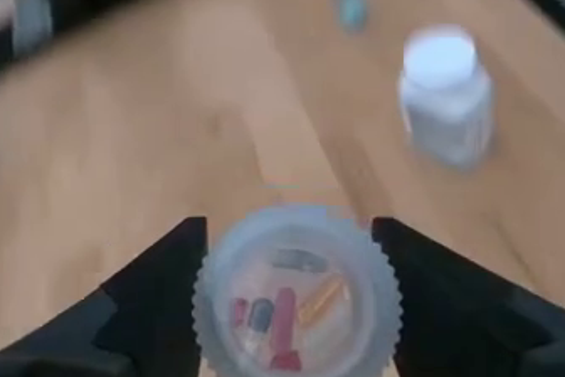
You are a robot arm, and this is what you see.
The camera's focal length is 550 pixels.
1. Does the white bottle at (444, 83) measure wider than 3 centimeters across? Reply YES or NO.
YES
